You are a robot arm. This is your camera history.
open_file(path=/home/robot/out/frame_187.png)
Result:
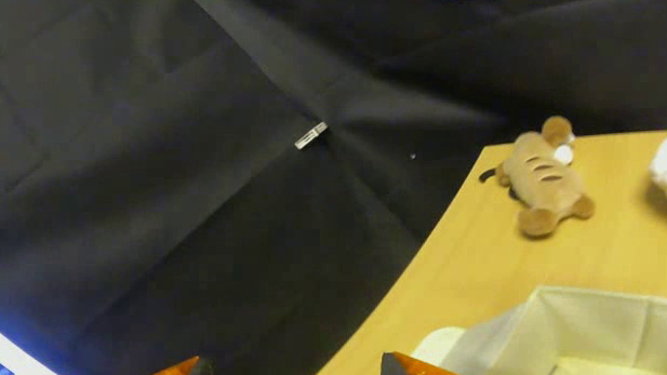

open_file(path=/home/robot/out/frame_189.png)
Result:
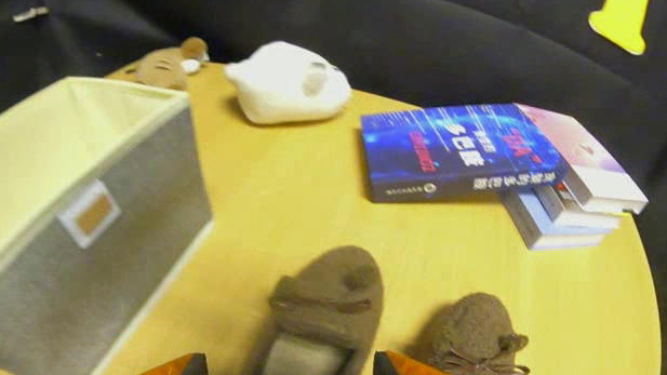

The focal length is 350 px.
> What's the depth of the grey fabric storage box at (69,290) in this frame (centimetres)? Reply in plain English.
From the viewpoint of this photo, the grey fabric storage box at (69,290) is 17.8 cm away.
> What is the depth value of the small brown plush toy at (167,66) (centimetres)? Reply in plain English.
The small brown plush toy at (167,66) sits 57.7 cm from the camera.
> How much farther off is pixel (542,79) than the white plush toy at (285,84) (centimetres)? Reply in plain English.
Behind the white plush toy at (285,84), at a greater camera distance, sits pixel (542,79), by 15.5 cm.
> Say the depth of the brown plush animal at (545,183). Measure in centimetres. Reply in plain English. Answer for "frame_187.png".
From the lens, the brown plush animal at (545,183) is about 45.3 cm away.
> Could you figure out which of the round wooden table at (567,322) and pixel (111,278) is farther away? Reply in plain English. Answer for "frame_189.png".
As for the round wooden table at (567,322) and pixel (111,278), the farther away is the round wooden table at (567,322).
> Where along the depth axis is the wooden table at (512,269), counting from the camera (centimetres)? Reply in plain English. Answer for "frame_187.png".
The wooden table at (512,269) has a depth from the camera of 44.6 cm.
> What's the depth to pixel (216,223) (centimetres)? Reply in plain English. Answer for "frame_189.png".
Seen from the camera, pixel (216,223) lies at a depth of 37.6 cm.
